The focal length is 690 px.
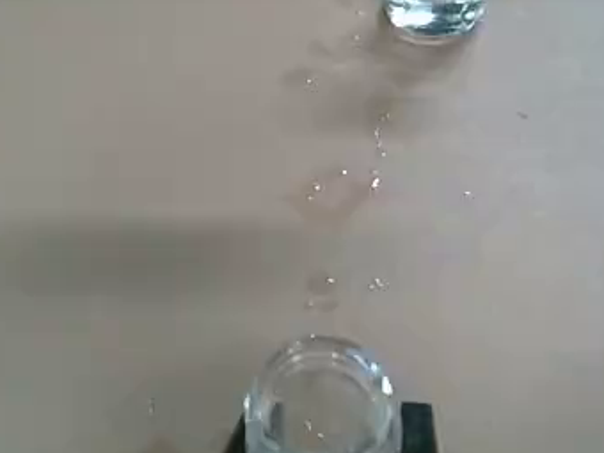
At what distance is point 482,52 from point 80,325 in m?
0.24

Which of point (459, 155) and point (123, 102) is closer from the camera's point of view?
point (459, 155)

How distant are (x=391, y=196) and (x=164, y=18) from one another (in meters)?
0.19

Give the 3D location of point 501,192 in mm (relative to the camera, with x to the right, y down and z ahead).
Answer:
(95, -16, 318)

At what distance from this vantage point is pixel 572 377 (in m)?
0.27

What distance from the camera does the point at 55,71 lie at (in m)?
0.41

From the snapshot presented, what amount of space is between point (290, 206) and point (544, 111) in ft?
0.45

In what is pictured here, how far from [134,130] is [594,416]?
0.26 meters

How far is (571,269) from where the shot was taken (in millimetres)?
291

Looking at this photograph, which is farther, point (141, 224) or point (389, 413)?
point (141, 224)

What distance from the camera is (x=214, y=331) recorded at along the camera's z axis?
0.988ft

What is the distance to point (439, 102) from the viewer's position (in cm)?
35.4

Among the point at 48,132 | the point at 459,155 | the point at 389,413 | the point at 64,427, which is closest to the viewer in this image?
the point at 389,413

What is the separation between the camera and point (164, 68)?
39.5cm

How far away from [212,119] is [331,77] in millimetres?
68

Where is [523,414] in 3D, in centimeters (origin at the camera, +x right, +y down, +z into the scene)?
(8.6, 7.3, 26.1)

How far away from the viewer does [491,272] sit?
296 millimetres

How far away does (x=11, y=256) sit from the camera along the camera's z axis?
1.113ft

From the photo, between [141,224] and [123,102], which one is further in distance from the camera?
[123,102]

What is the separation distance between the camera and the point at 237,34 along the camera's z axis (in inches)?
15.86

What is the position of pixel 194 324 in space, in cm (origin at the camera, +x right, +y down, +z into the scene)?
(-4.5, 4.2, 30.5)

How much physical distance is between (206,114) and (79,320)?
0.12 m

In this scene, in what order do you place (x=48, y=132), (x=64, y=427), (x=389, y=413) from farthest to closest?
(x=48, y=132) > (x=64, y=427) > (x=389, y=413)
